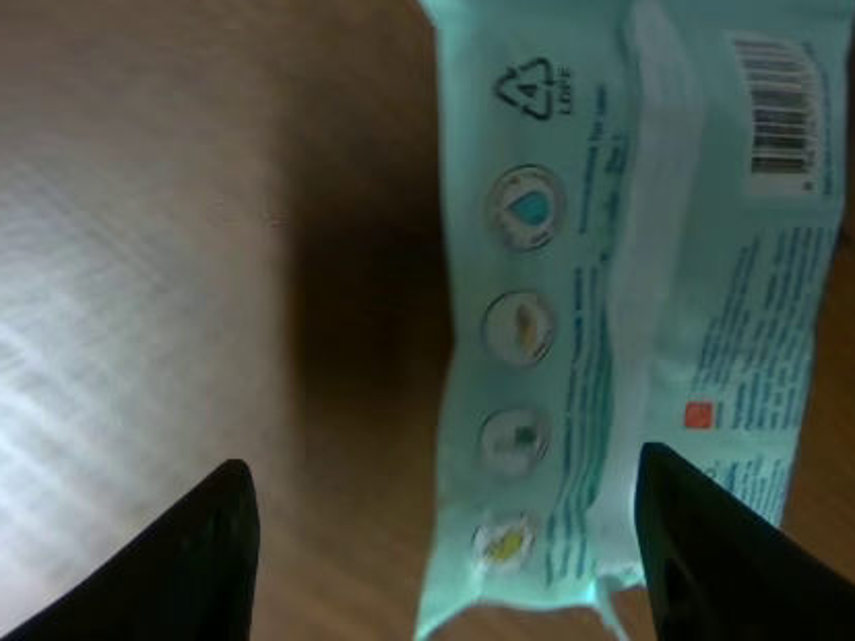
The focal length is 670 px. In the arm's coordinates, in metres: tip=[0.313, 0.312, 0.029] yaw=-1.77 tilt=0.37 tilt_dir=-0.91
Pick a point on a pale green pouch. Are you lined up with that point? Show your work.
Pale green pouch: at (641, 203)
Spot straight below the gripper: (382, 414)
Gap right in the image ≈ 0.036 m
Gap up in the image ≈ 0.043 m
Image right, in the arm's axes = (cos(yaw), sin(yaw)) = (cos(-1.77), sin(-1.77)) = (-0.198, -0.980)
Image up, in the arm's axes = (-sin(yaw), cos(yaw)) = (0.980, -0.198)
Move = gap right · image right + gap up · image up = 0.036 · (-0.198, -0.980) + 0.043 · (0.980, -0.198) = (0.035, -0.044) m
New position = tip + move = (0.313, 0.312) + (0.035, -0.044) = (0.348, 0.268) m
Length of the move = √(0.035² + (-0.044)²) = 0.056 m
Lined up (within 0.02 m)? 0.056 ≥ 0.02, so no
